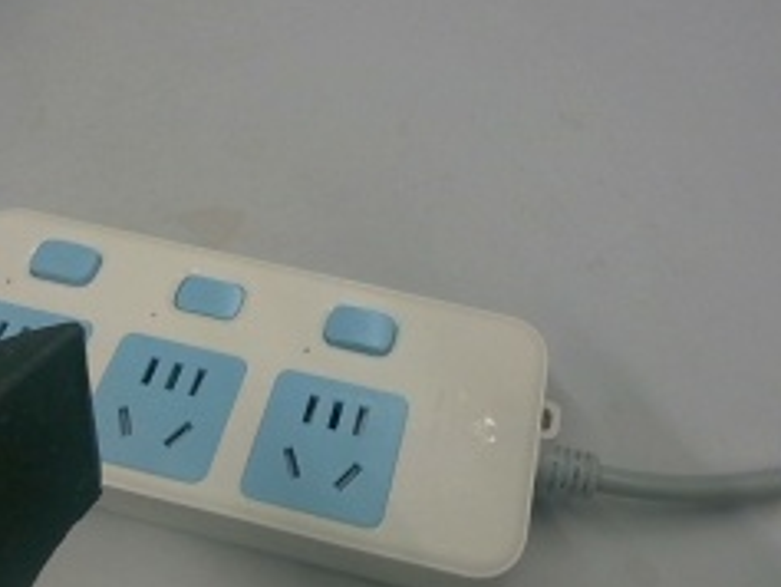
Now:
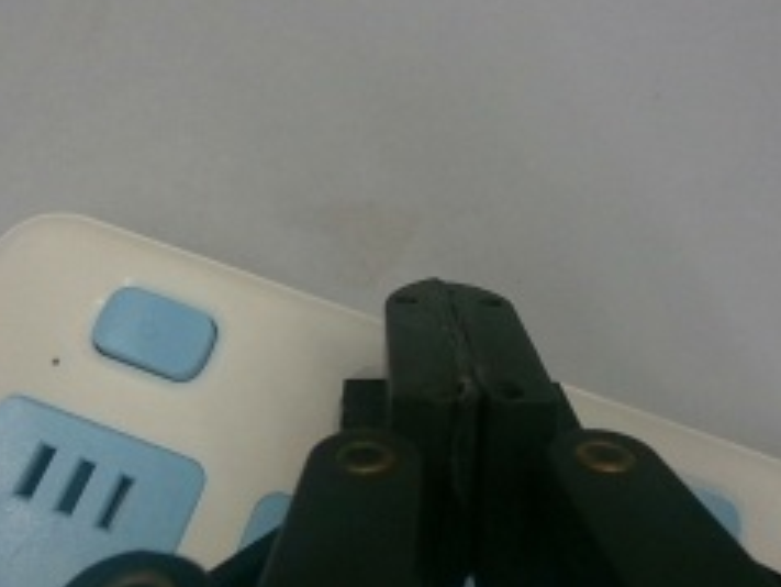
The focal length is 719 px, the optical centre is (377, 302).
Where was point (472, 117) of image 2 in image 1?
[280, 154]
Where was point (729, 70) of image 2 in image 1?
[450, 113]
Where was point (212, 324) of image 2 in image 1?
[98, 256]
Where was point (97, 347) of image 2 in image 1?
[32, 272]
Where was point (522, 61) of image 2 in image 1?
[314, 119]
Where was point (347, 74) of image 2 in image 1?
[200, 136]
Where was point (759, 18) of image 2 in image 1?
[471, 81]
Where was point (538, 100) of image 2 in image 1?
[324, 141]
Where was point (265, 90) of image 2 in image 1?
[146, 150]
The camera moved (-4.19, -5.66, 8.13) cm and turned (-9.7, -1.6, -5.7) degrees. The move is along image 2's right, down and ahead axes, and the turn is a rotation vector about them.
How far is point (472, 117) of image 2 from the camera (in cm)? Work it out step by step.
Same point in image 1: (280, 154)
Lens distortion: small
Corrected for the turn = (280, 154) rotated by (9.7, 1.6, 5.7) degrees = (318, 14)
Parallax in x = 318 - 472 = -154 px
Pixels from centre = 318 - 377 = -59 px
Depth = (focal length * move right - pixels from centre * move ahead) / parallax = (719 * (-4.19) - (-59) * 8.13) / (-154) = (-3012.61 - (-479.67)) / (-154) = -2532.94 / (-154) = 16.4 cm
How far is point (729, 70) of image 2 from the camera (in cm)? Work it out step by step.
Same point in image 1: (450, 113)
Lens distortion: small
Corrected for the turn = (450, 113) rotated by (9.7, 1.6, 5.7) degrees = (501, -15)
Parallax in x = 501 - 729 = -228 px
Pixels from centre = 501 - 377 = 124 px
Depth = (focal length * move right - pixels from centre * move ahead) / parallax = (719 * (-4.19) - 124 * 8.13) / (-228) = (-3012.61 - 1008.12) / (-228) = -4020.73 / (-228) = 17.6 cm
